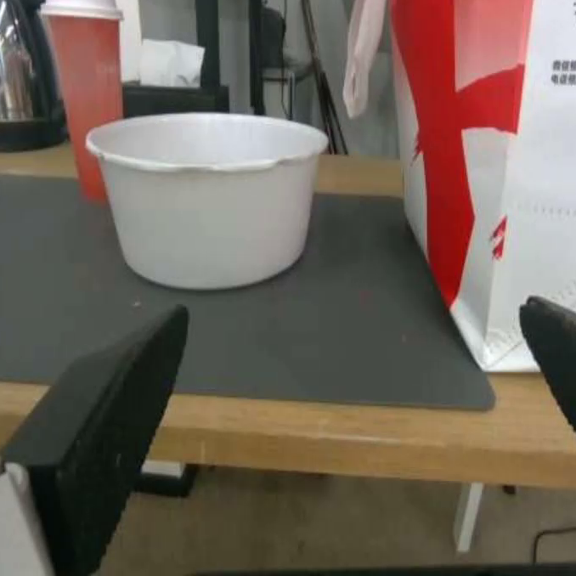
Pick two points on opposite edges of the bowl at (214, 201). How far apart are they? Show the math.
Physical size ≈ 18.3 cm
Endpoints: (109, 201), (311, 201)
Size in the image = 311 - 109 = 202 px
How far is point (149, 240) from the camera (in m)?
0.359
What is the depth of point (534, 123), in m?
0.260
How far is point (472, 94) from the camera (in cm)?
28.0
